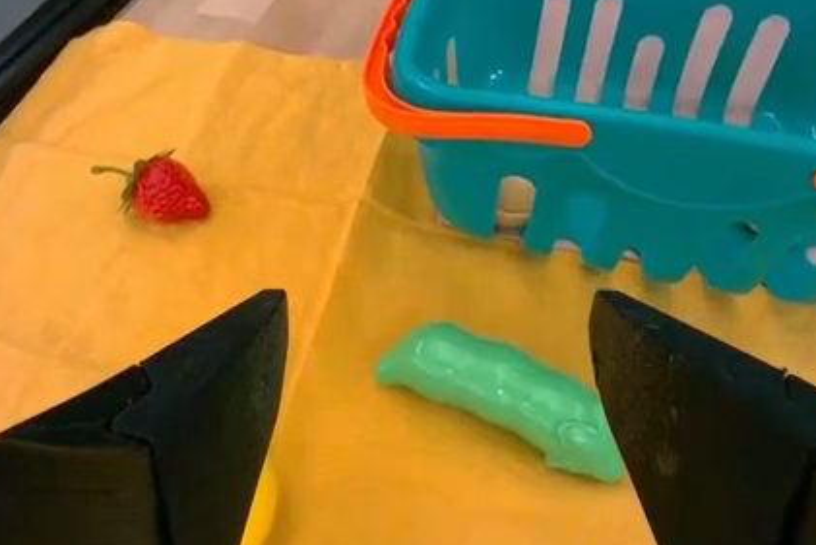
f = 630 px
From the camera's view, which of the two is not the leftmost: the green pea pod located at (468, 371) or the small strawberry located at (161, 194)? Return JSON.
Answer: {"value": "the green pea pod"}
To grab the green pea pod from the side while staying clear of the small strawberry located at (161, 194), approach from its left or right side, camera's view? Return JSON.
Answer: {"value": "right"}
